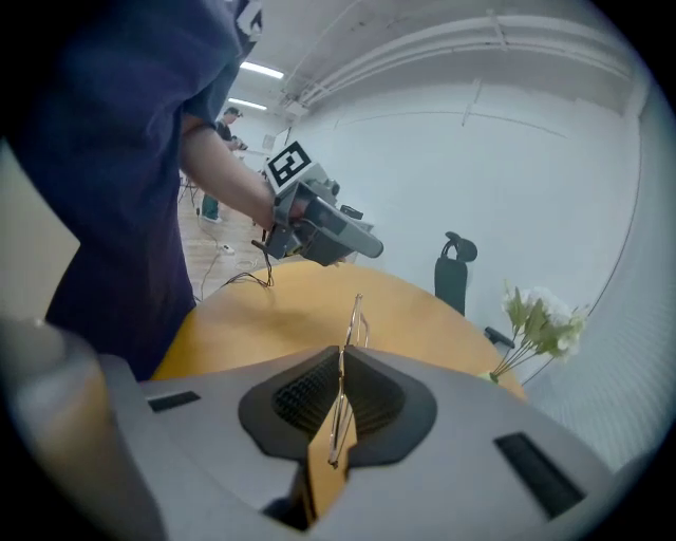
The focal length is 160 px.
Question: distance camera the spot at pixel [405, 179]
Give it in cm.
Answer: 143.7 cm.

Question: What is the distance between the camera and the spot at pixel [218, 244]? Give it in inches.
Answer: 81.1 in.

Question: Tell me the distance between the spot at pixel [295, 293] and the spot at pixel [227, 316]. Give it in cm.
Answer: 18.3 cm.

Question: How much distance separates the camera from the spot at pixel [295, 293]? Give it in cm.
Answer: 43.0 cm.

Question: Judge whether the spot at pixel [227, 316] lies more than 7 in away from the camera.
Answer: Yes.

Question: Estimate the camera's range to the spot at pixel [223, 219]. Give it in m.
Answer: 2.837 m.

